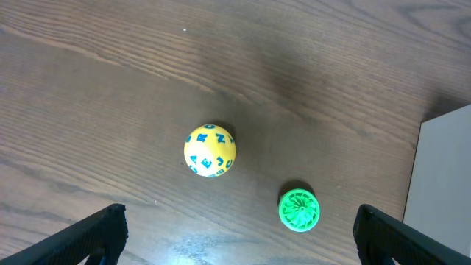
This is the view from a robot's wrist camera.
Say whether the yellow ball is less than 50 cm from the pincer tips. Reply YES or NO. YES
